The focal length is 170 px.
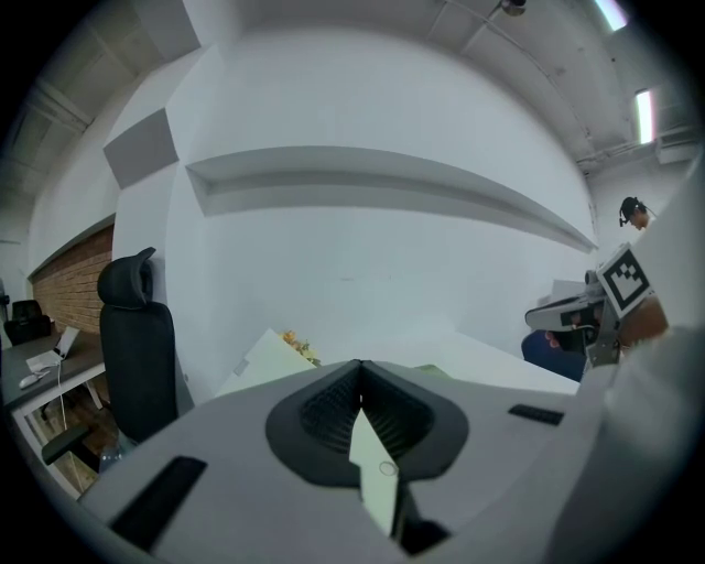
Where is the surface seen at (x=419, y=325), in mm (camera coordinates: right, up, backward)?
(287, -198, -703)

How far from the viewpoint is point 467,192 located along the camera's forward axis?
72.3cm

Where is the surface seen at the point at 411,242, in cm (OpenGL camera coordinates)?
(24.0, 16.4, -67.5)

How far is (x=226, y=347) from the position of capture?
1.824ft

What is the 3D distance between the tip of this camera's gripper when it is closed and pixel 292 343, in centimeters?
46.9

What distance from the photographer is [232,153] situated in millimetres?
387

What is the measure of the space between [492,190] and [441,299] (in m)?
0.649

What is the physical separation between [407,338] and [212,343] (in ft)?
2.733

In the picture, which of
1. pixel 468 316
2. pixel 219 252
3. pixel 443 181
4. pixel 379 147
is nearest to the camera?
pixel 379 147

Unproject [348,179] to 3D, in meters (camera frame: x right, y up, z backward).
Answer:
(-0.025, 0.417, -0.612)

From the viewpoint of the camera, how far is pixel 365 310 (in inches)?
25.73

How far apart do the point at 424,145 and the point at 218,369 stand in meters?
1.227

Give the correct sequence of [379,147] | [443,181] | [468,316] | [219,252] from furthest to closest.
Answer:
[468,316] > [443,181] > [219,252] > [379,147]

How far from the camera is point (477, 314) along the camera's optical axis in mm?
770

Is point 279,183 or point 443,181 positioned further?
point 443,181

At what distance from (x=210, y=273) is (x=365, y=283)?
24.35 inches

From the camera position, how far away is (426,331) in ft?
2.337

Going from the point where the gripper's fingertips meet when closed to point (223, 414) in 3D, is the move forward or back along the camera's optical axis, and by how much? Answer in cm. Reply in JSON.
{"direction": "back", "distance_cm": 6.6}

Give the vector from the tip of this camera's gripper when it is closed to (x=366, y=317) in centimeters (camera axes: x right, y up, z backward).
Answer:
(3.8, -9.3, -54.6)

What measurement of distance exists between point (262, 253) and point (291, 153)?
0.370 metres

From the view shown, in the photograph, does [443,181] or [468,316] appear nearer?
[443,181]

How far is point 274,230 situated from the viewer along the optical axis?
1.888ft

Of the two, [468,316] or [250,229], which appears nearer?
[250,229]

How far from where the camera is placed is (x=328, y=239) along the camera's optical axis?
2.014 ft

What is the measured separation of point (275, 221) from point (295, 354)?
47.9 centimetres

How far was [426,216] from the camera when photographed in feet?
2.240

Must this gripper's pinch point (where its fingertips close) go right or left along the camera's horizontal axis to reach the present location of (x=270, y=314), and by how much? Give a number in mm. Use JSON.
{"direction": "left", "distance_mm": 330}
